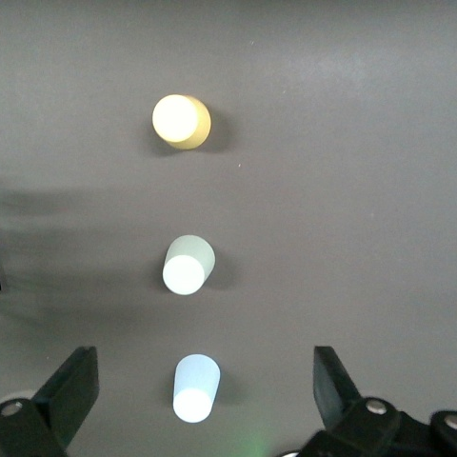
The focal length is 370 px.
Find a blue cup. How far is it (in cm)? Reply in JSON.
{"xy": [196, 387], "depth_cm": 53.8}
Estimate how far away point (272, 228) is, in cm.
57.0
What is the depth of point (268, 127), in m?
0.538
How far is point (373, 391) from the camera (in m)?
0.626
